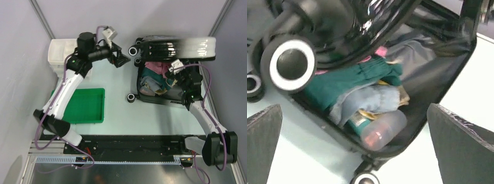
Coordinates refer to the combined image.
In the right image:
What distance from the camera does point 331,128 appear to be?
0.446m

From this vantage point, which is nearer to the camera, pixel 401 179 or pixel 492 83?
pixel 401 179

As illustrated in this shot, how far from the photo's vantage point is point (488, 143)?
0.295 feet

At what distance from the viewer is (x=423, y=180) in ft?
1.756

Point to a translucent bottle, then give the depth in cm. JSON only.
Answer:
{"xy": [382, 129], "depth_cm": 48.9}

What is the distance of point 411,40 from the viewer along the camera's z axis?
675 millimetres

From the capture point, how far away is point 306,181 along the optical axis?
50.3 cm

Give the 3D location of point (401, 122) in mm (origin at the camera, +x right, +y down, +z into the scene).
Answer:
(62, 59, 508)

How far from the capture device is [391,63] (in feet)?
1.840

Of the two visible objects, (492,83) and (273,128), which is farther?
(492,83)

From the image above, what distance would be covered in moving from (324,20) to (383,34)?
73 mm

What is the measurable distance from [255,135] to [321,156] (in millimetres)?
436

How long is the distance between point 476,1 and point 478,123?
0.371 m

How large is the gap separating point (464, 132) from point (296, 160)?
47.5 cm

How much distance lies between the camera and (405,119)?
516 millimetres

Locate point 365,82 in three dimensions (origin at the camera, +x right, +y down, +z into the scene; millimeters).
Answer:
(-9, -20, 490)

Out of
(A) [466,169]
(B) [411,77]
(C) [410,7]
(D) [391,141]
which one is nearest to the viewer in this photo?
(A) [466,169]

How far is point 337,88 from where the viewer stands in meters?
0.471
